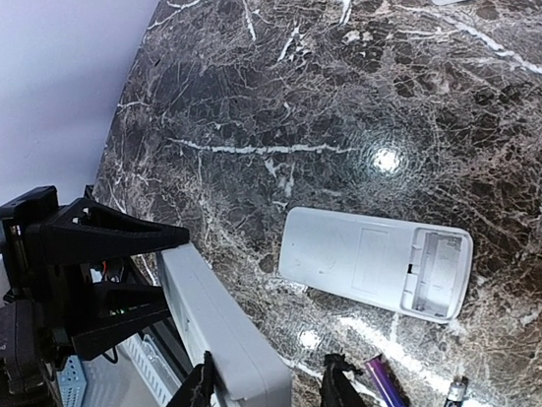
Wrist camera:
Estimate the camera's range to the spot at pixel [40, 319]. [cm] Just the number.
10.6
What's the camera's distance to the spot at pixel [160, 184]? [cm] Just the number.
42.0
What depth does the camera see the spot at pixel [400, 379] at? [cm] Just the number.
18.5
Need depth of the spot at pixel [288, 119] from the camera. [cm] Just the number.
28.2
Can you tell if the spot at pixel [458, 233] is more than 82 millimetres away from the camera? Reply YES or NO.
YES.
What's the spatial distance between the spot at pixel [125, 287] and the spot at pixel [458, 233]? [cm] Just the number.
20.6
